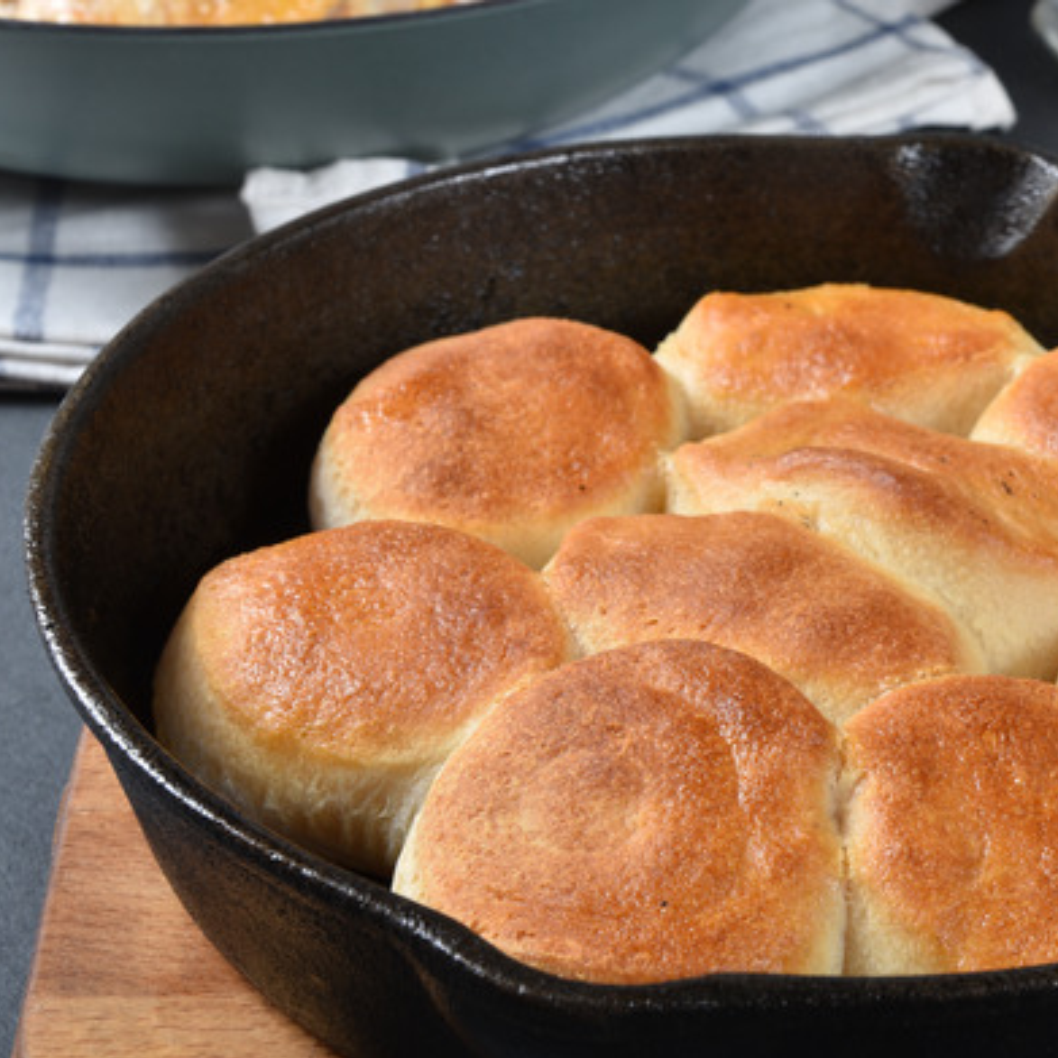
camera depth of the baked biscuit seen at column 642, row 821 = 46 centimetres
camera depth of point column 60, row 117 = 68 centimetres
camera depth of point column 772, row 258 = 62 centimetres
camera depth of point column 880, row 185 = 61 centimetres
camera depth of point column 407, row 420 = 55 centimetres
point column 880, row 185–point column 60, row 117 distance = 20 centimetres
